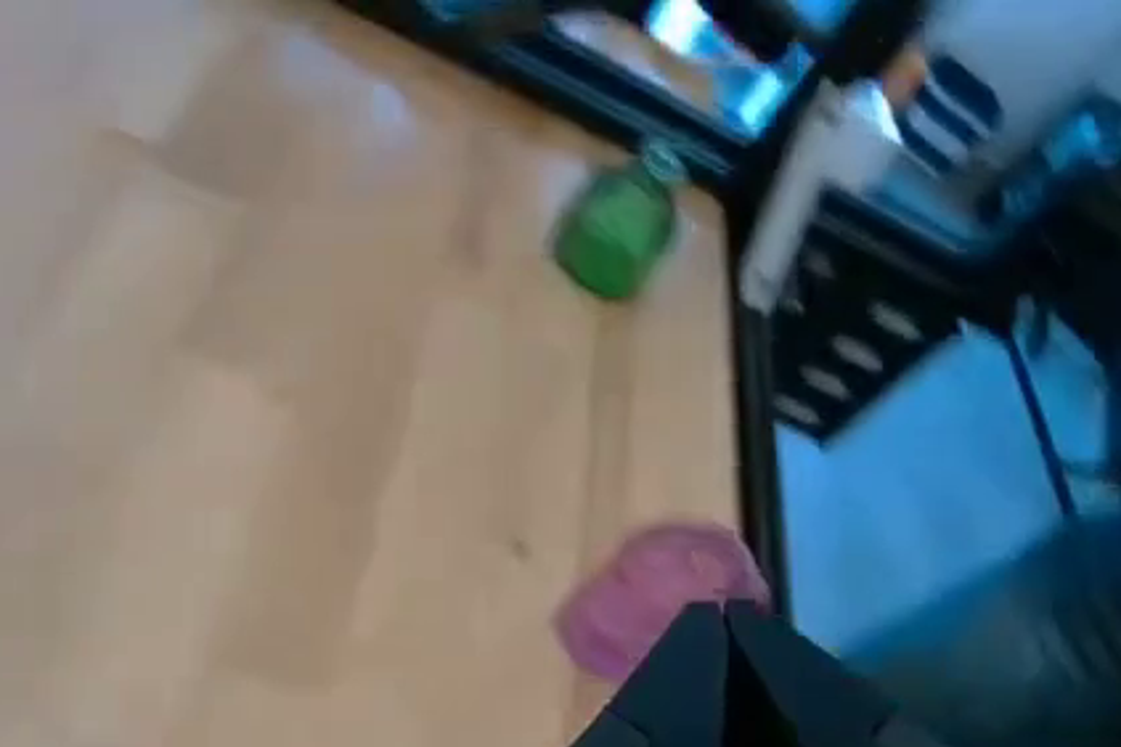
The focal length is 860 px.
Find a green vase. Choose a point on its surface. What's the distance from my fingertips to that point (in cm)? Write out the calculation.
Where the fingertips would meet: at (715, 635), depth: about 11.0 cm
Green vase: at (618, 221), depth: about 49.0 cm
Ahead = object depth - fingertip depth = 49.0 - 11.0 = 38.0 cm
Right of the fingertips: about -2.0 cm
Down from the fingertips: about -17.0 cm
Distance = sqrt(ahead^2 + right^2 + down^2) = sqrt(38.0^2 + (-2.0)^2 + (-17.0)^2) = 41.7 cm
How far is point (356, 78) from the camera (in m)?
0.501
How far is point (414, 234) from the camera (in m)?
0.458
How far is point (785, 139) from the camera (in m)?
0.597
